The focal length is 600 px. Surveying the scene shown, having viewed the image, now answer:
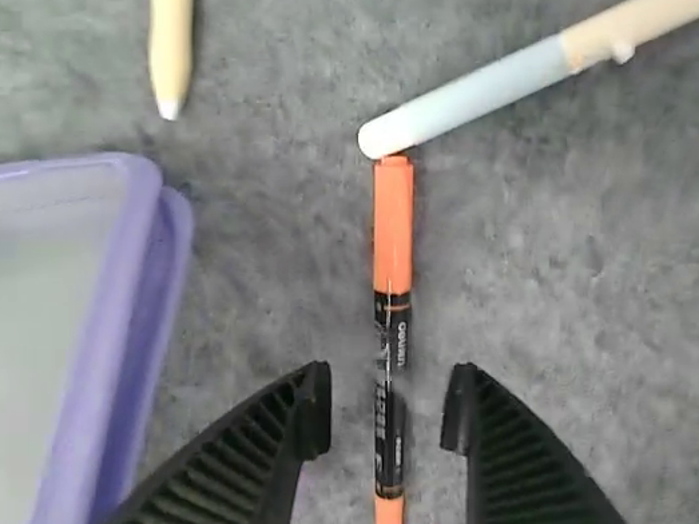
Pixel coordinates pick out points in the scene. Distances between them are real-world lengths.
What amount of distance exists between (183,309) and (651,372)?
15.7cm

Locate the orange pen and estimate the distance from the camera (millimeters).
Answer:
(394, 230), 181 millimeters

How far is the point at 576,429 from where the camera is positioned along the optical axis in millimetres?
201

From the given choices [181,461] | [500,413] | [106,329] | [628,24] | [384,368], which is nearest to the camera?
[181,461]

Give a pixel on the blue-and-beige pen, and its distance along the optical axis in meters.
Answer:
[504, 86], 0.174 meters

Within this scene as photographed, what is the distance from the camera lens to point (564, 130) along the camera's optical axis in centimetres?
18.1

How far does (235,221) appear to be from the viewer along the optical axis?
19.6 centimetres

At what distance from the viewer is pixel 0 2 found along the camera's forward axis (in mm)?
190

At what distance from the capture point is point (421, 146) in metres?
0.186

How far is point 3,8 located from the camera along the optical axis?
7.48 inches

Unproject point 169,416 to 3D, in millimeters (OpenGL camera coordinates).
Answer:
(-63, -54, -214)

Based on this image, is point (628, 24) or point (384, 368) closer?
point (628, 24)

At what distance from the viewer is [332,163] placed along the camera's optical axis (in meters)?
0.190

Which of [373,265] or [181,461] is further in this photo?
[373,265]

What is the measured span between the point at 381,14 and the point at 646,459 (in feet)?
0.557

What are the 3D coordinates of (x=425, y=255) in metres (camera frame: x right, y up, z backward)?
(0.025, 0.002, -0.193)

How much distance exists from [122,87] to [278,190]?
5.6 centimetres

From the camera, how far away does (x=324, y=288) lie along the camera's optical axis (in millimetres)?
199

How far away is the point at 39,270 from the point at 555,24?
0.567ft
